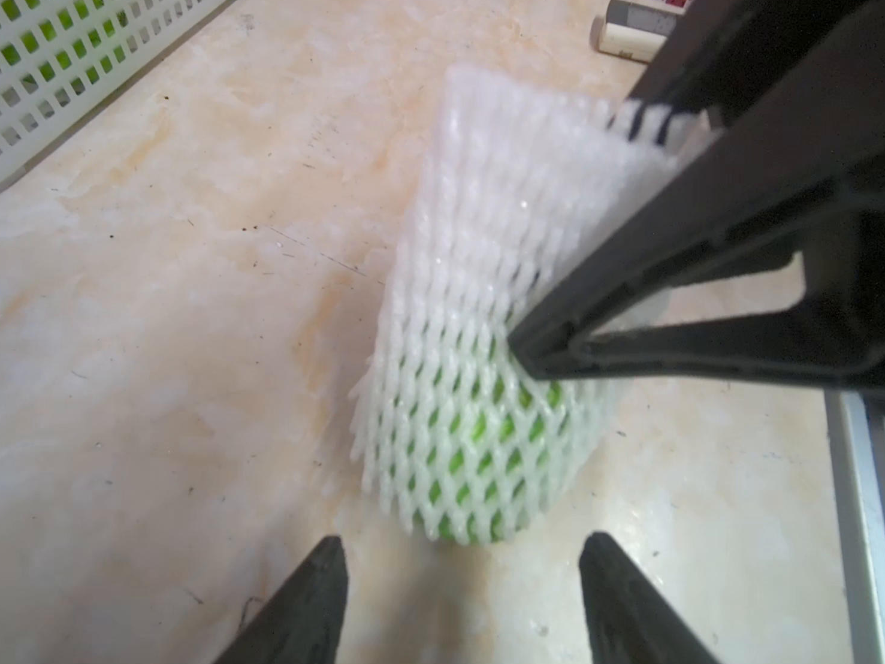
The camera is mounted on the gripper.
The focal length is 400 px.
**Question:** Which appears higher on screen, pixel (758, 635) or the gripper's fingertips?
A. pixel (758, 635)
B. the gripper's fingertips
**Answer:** B

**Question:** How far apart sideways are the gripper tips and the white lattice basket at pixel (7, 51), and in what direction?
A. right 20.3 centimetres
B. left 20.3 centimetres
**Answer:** B

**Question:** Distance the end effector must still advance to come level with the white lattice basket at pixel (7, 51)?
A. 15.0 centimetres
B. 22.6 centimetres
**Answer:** A

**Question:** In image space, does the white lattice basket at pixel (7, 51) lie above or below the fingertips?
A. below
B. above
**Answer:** B

